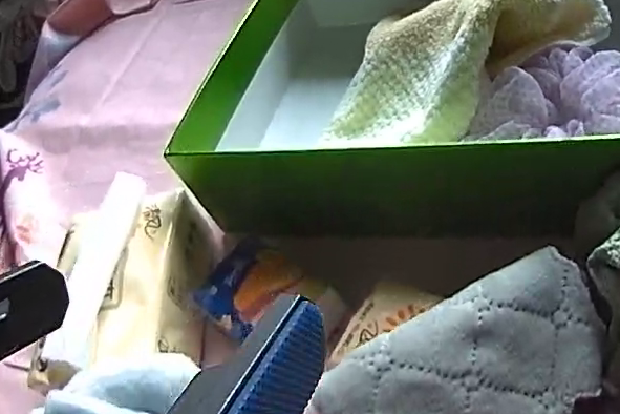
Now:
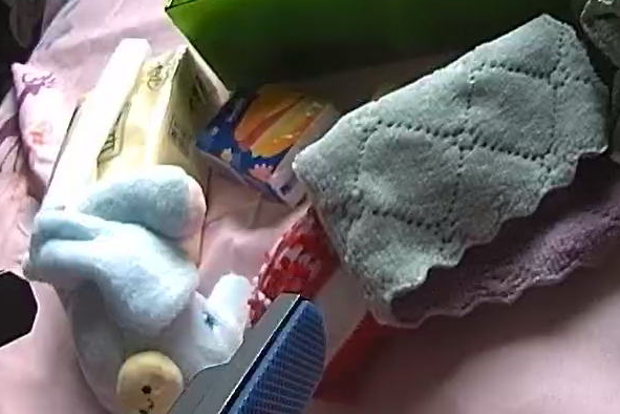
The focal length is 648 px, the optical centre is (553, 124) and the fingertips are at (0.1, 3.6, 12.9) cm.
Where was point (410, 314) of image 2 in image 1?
out of view
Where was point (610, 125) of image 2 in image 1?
[605, 363]
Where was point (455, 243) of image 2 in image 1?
out of view
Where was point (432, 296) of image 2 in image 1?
out of view
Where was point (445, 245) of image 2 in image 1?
out of view
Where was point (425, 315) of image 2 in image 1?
out of view
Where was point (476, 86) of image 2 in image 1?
[484, 327]
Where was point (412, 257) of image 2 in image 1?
out of view
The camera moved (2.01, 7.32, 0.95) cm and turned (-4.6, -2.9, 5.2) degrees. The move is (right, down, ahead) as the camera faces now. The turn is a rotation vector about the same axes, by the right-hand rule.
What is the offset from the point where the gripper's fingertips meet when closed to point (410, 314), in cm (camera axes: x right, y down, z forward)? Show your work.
Same point in image 1: out of view, so can't triangulate
Estimated depth ≈ 20.6 cm
Right of the camera ≈ -4.8 cm
Down from the camera ≈ 6.3 cm
From the fingertips = (right, down, depth) - fingertips = (-4.8, 6.3, 20.6) - (0.1, 3.6, 12.9) = (-4.9, 2.7, 7.7) cm
If I closed now, would that point be between the fingertips? no
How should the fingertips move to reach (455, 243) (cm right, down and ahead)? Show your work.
Same point in image 1: out of view, so can't triangulate
Estimated depth ≈ 21.6 cm
Right of the camera = (x - centre x) × depth / focal length = (455 - 553) × 21.6 / 648 = -3.3 cm
Down from the camera = (y - centre y) × depth / focal length = (243 - 124) × 21.6 / 648 = 4.0 cm
From the fingertips = (right, down, depth) - fingertips = (-3.3, 4.0, 21.6) - (0.1, 3.6, 12.9) = (-3.4, 0.4, 8.7) cm
If I closed now, would that point be between the fingertips? no
